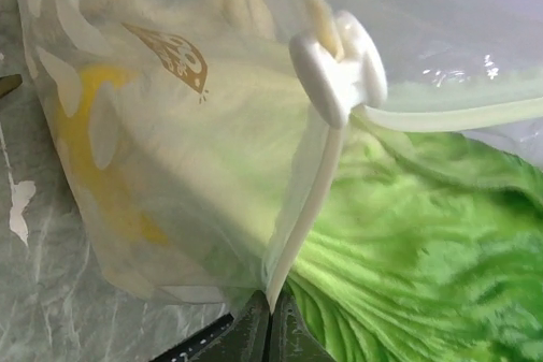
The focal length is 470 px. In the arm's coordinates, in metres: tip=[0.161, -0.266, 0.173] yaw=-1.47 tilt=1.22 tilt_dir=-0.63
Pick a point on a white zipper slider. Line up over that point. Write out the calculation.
White zipper slider: at (342, 83)
Where the gripper would land: (276, 301)
Offset right in the picture ~ -0.028 m (as if seen from straight overhead; perspective puts the point's pixel right of the landing spot)
Offset up in the picture ~ 0.058 m
Picture right, in the arm's axes = (cos(yaw), sin(yaw)) = (cos(-1.47), sin(-1.47)) = (0.101, -0.995)
Picture up, in the arm's axes = (-sin(yaw), cos(yaw)) = (0.995, 0.101)
Move = offset right * picture right + offset up * picture up = -0.028 * (0.101, -0.995) + 0.058 * (0.995, 0.101) = (0.055, 0.034) m
Target = tip + move = (0.161, -0.266) + (0.055, 0.034) = (0.216, -0.232) m
Distance to move = sqrt(0.055**2 + 0.034**2) = 0.065 m
Lined up to begin with (within 0.02 m)? 0.065 >= 0.02, so no
